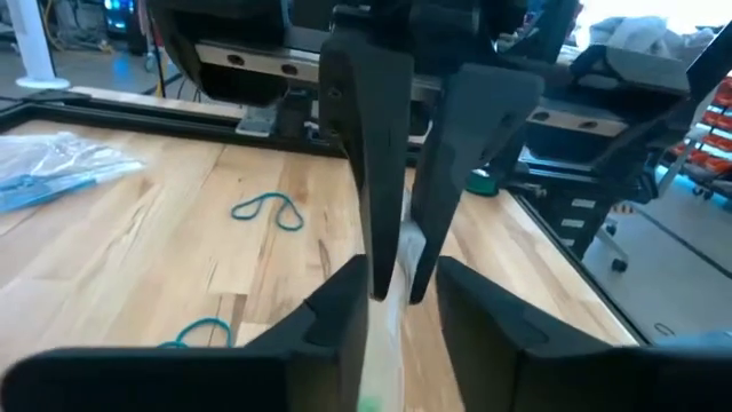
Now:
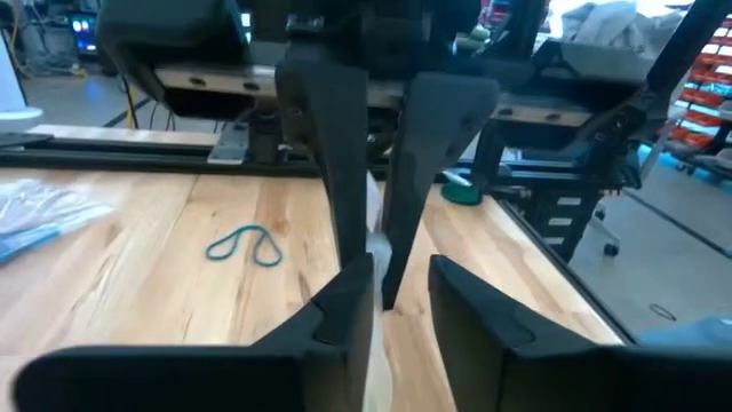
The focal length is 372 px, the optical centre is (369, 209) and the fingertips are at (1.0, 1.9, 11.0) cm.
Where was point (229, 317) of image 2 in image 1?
[251, 271]
